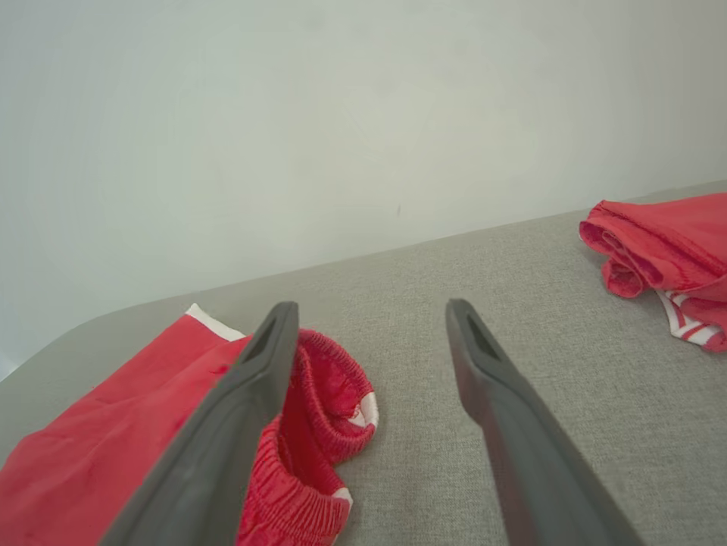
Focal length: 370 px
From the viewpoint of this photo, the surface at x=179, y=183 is 26 inches away.
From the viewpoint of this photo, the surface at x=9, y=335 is 37 inches away.
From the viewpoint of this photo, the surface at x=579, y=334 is 9 inches away.
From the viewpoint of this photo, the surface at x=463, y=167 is 22 inches away.
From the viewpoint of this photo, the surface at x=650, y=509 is 5 inches away.
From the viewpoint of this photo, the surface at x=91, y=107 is 25 inches away.
